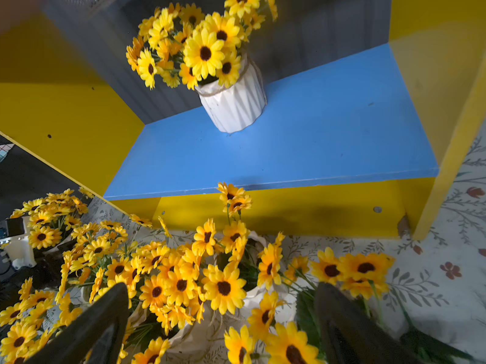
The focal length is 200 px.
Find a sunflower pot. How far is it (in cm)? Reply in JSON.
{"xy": [234, 105], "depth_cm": 28.8}
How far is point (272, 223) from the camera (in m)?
0.365
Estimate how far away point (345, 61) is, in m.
0.298
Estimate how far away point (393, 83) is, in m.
0.237
